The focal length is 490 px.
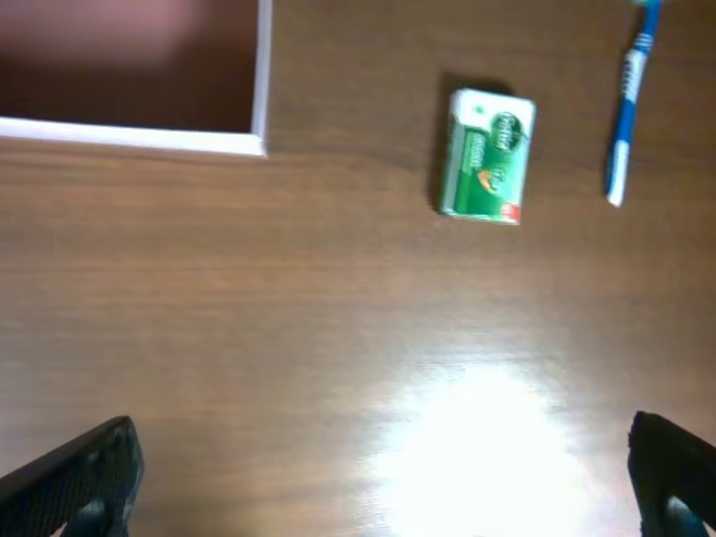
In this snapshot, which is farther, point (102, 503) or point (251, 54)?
point (251, 54)

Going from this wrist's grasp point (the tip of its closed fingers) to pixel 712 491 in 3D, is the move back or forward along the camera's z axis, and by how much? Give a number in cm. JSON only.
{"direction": "back", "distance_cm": 2.5}

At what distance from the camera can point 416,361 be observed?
0.379m

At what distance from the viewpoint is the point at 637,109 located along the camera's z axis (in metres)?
0.381

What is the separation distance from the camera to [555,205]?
1.250 feet

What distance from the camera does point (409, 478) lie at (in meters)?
0.391

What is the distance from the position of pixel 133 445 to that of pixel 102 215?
10.97 inches

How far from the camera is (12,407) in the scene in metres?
0.337

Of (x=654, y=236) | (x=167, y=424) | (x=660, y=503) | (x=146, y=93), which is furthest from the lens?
(x=654, y=236)

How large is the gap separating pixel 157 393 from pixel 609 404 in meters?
0.369

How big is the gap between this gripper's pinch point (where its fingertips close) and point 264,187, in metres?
0.275

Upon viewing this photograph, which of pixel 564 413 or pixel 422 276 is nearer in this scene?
pixel 422 276

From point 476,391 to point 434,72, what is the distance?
250 millimetres

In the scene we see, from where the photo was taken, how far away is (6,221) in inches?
12.73

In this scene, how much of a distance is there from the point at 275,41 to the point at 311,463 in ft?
1.022

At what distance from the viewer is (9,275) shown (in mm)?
327

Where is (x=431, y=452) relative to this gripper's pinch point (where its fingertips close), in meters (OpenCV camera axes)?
(0.058, 0.115, 0.296)

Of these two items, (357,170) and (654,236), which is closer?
(357,170)

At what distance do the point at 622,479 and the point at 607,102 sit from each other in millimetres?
328

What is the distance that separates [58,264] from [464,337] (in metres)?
0.297

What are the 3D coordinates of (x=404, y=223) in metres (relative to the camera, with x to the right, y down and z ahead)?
(0.036, -0.034, 0.364)

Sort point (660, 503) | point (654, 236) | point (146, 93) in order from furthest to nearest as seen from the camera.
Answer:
point (654, 236)
point (146, 93)
point (660, 503)

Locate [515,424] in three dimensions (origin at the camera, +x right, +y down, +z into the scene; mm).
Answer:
(132, 130, 400)

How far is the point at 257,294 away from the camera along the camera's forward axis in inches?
13.93

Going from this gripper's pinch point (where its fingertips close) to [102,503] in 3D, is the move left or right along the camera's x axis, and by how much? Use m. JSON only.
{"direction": "left", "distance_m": 0.047}

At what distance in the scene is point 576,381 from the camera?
404 millimetres

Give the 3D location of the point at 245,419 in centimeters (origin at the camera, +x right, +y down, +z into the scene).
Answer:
(-8.3, 11.3, 36.4)
